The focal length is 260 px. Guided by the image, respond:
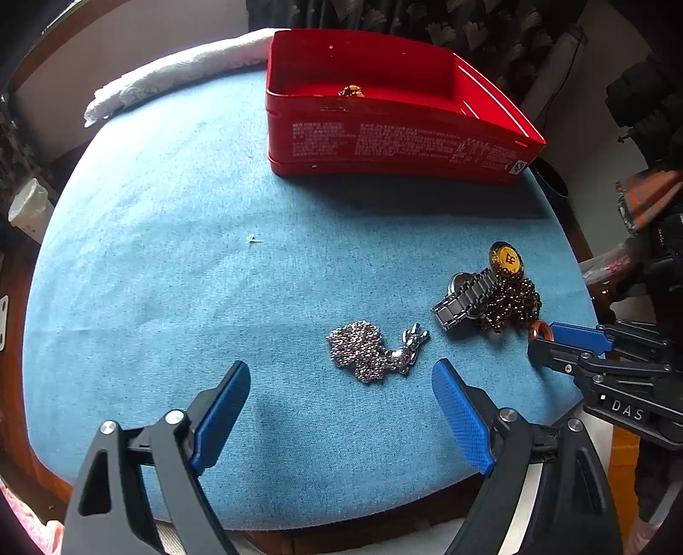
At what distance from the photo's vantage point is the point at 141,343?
12.1 centimetres

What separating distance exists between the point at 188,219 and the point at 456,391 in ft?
0.61

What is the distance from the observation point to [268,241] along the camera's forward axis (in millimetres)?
157

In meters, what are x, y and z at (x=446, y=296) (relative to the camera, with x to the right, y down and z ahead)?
(0.061, 0.003, 0.143)

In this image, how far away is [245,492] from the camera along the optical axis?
0.329ft

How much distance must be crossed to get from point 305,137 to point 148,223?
5.05 inches

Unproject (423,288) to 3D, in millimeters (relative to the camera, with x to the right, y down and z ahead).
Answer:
(51, -1, 158)

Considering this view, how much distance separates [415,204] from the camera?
18.3 centimetres

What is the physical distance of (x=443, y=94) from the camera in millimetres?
278

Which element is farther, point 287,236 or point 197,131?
point 197,131

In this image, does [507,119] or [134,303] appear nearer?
[134,303]

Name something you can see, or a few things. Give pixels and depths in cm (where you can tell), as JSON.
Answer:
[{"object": "white towel", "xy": [178, 73]}, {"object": "silver chain", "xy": [372, 349]}, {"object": "red tin", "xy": [385, 111], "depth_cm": 13.5}, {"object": "round table", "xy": [171, 257], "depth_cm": 14.4}]

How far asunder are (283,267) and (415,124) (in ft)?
0.43

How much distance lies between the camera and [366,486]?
0.11 metres

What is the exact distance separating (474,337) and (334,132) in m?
0.16

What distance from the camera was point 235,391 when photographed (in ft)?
0.30

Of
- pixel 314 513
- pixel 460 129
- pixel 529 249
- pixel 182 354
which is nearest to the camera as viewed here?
pixel 314 513

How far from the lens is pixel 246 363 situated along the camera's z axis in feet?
0.42
